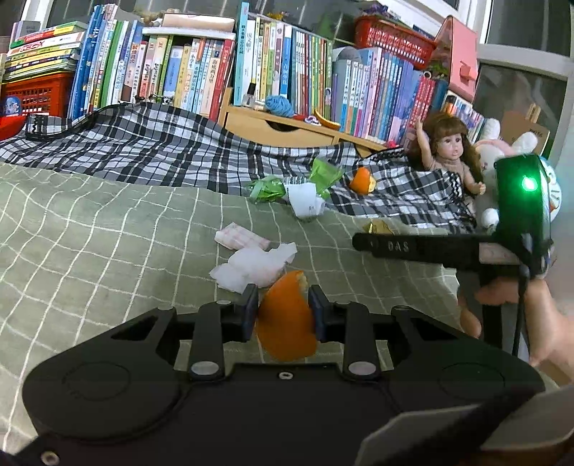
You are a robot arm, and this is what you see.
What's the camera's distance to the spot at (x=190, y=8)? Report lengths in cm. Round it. ~57 cm
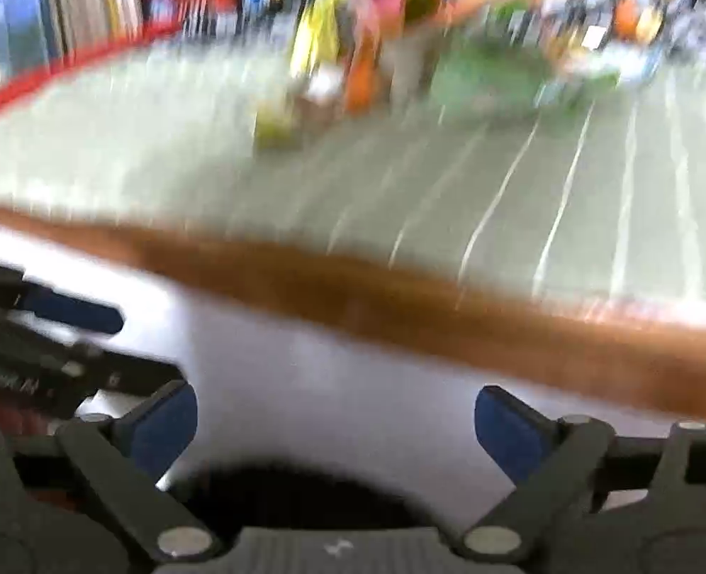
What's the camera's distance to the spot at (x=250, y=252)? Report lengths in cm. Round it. ~25 cm
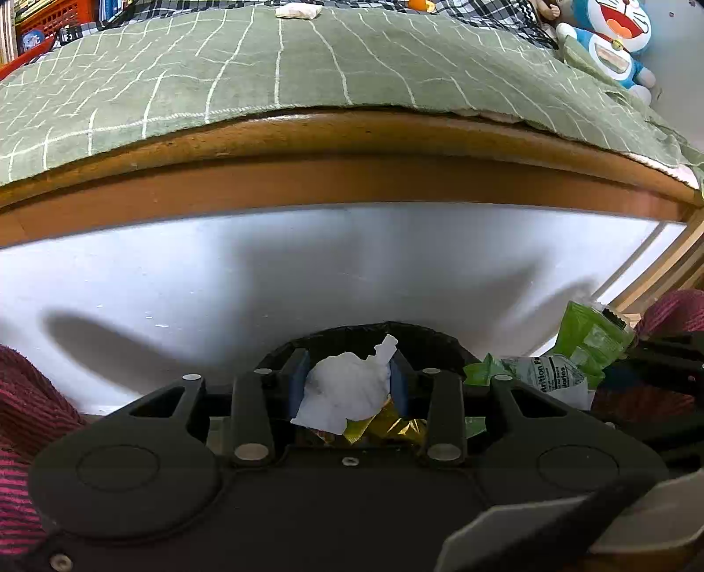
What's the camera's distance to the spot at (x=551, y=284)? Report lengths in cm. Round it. ~38 cm
